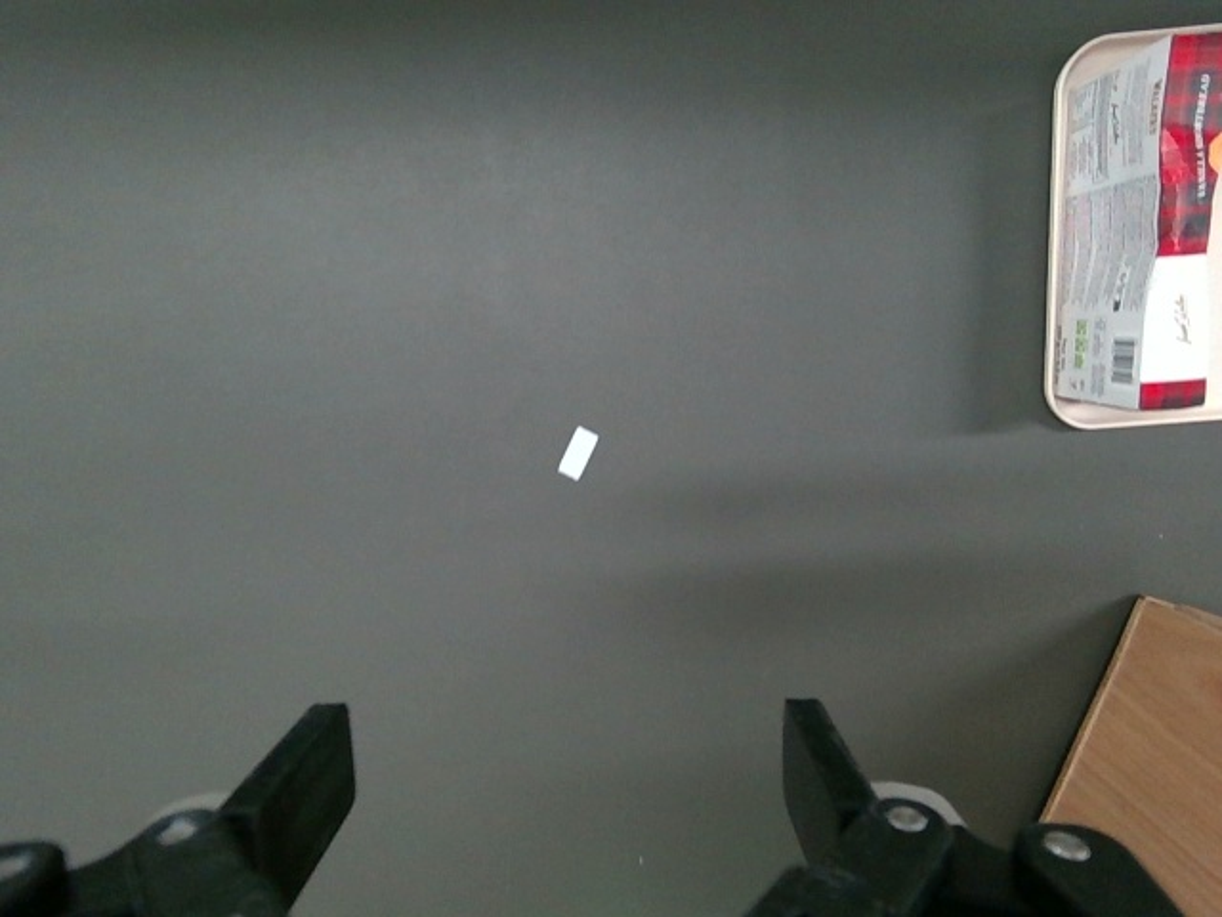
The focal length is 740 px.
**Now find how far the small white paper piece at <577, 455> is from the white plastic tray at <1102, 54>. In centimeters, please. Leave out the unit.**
45.7

